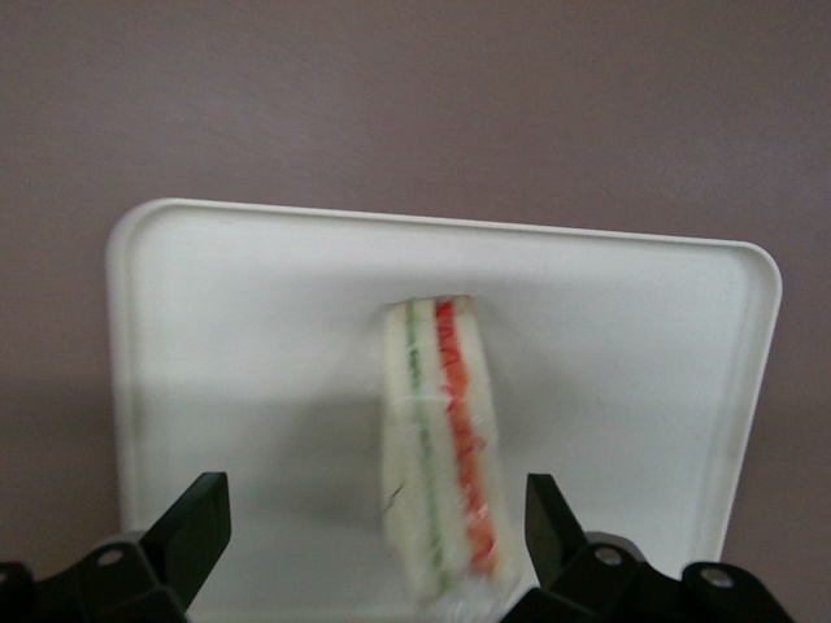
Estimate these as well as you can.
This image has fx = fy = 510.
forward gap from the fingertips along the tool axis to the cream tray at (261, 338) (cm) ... 13
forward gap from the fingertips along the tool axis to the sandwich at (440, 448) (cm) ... 6
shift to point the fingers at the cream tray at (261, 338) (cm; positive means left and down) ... [8, -2]
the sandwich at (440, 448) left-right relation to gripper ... right
